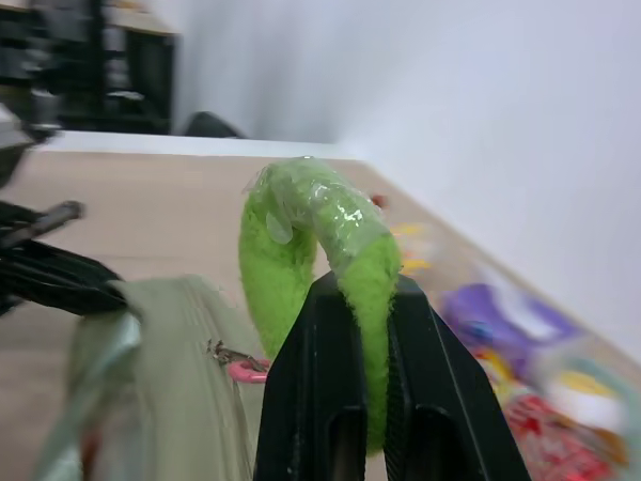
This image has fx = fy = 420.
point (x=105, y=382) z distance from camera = 22.9 cm
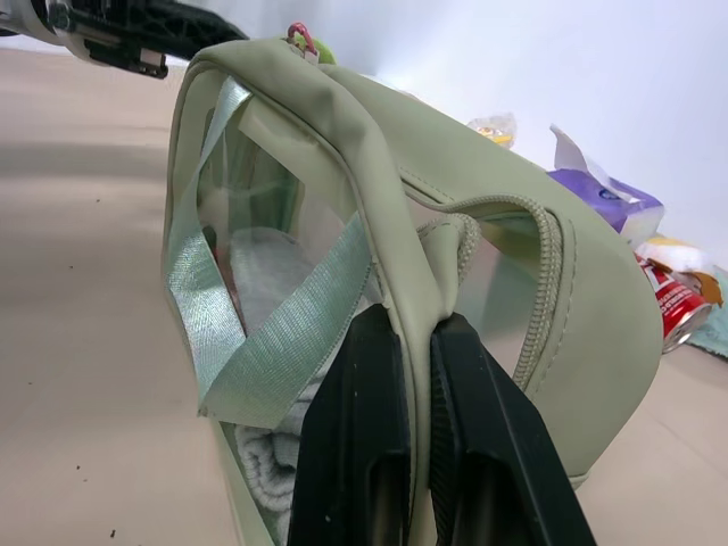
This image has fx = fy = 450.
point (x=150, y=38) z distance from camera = 26.0 cm
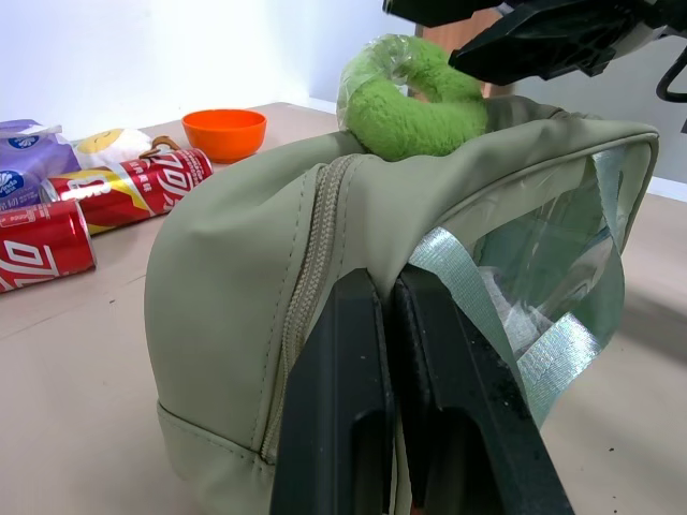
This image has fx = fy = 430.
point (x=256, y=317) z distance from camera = 11.9 cm
